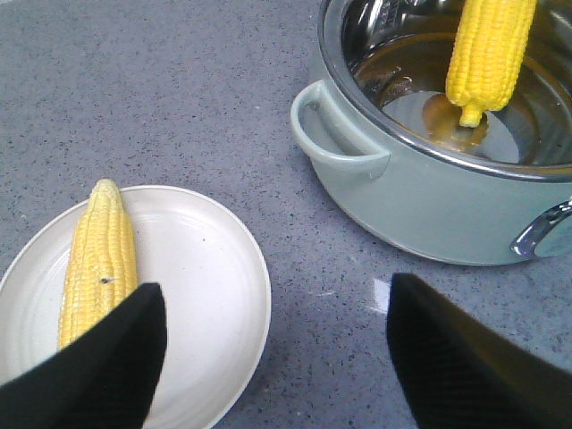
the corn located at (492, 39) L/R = right
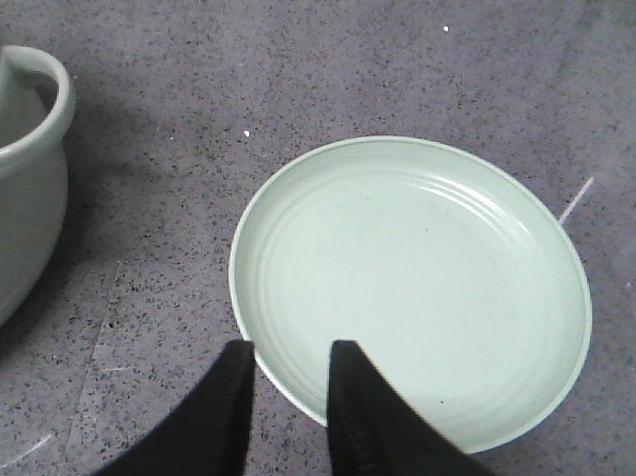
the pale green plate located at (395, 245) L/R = right
